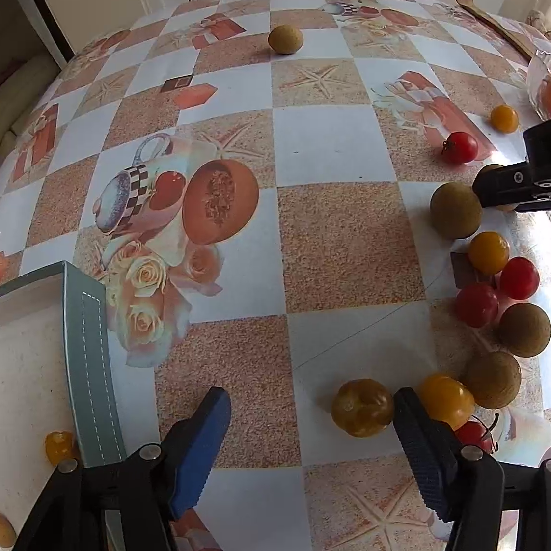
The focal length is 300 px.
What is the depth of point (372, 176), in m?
0.146
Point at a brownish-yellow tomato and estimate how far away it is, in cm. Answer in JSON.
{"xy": [363, 406], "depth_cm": 10.4}
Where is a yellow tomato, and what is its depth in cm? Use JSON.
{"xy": [445, 398], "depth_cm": 10.3}
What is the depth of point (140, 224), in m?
0.141
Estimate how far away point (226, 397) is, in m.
0.116
